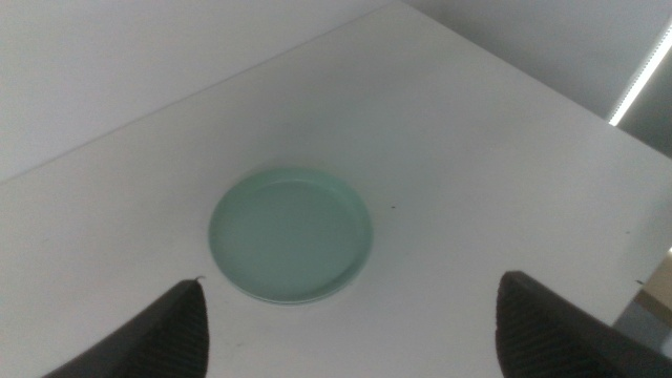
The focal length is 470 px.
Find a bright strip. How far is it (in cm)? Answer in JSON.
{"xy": [641, 78], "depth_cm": 75.1}
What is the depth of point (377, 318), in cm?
50.2
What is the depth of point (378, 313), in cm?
50.6
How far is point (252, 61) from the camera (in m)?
0.753
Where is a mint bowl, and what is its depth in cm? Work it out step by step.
Location: (291, 236)
Edges: (209, 235), (372, 235)
Apparent span = 372 − 209 = 163 px
Actual span ≈ 18.7 cm
Distance from the camera = focal length × actual span ÷ apparent span = 470 × 18.7 ÷ 163 = 53.9 cm
